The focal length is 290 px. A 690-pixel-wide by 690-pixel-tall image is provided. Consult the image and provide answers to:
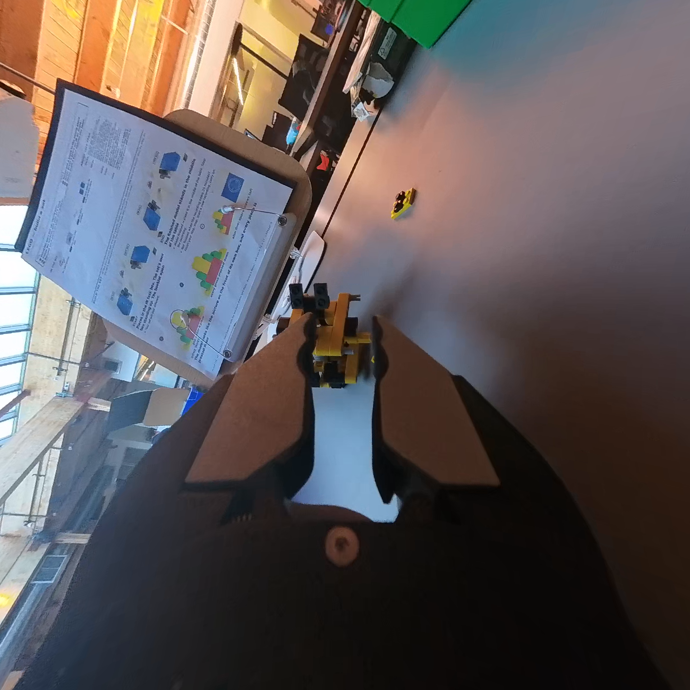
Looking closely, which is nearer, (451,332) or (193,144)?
(451,332)

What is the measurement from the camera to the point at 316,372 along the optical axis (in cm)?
21.3

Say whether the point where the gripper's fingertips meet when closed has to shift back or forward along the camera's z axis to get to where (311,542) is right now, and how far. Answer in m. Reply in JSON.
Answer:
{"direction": "back", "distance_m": 0.102}

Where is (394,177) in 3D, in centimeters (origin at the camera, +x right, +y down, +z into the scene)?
(4.9, -16.8, 29.0)

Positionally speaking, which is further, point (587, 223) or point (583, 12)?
point (583, 12)

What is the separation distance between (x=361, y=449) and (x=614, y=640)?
143mm

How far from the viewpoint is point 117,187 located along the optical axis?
415 mm

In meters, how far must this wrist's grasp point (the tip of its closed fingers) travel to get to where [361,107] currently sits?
0.41

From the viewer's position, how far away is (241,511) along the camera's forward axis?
0.209ft

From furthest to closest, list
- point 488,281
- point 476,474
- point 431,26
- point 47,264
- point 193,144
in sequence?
point 47,264
point 193,144
point 431,26
point 488,281
point 476,474

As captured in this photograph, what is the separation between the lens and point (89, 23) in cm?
359.7

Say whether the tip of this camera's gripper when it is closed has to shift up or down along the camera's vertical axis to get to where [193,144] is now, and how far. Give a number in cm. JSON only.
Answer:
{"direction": "up", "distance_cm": 24.9}

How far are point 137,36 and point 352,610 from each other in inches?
287.86

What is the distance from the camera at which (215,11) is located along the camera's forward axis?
4.97 metres

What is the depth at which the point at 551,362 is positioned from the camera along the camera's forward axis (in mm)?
101

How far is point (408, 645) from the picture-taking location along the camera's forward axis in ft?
0.13

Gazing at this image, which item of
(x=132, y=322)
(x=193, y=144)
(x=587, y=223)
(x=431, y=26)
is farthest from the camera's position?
(x=132, y=322)

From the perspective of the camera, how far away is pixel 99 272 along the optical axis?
17.15 inches

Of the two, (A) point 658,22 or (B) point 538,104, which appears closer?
(A) point 658,22

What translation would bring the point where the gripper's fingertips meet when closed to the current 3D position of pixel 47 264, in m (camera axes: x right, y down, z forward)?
(-0.491, -0.118, 0.325)

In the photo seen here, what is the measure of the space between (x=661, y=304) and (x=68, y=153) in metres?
0.70

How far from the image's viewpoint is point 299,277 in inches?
19.78

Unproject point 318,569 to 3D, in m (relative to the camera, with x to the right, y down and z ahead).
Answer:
(-0.004, 0.037, 0.047)

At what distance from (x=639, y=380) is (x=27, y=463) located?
7276 millimetres

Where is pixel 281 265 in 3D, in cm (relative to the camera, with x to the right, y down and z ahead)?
(-8.4, -10.5, 38.4)

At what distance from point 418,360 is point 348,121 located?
2.29 metres

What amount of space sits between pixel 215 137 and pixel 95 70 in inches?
225.67
